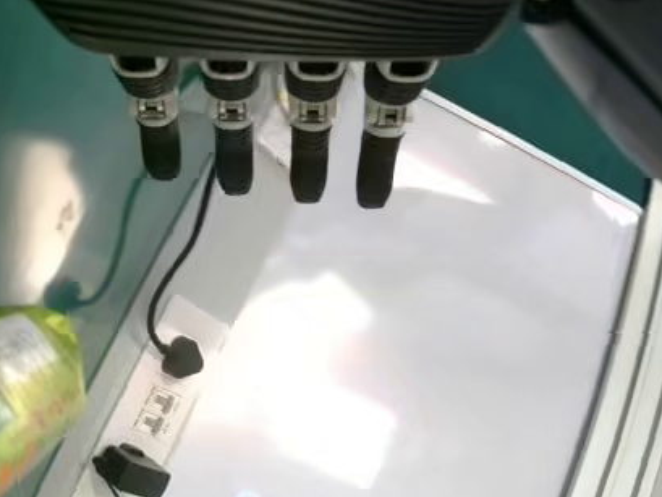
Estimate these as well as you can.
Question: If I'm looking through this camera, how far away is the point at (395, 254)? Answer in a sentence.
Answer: From the lens, the point at (395, 254) is about 663 millimeters away.

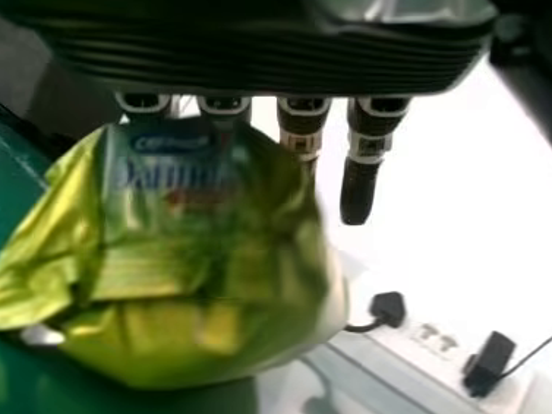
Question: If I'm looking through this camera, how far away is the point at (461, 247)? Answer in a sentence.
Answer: From the lens, the point at (461, 247) is about 609 millimeters away.

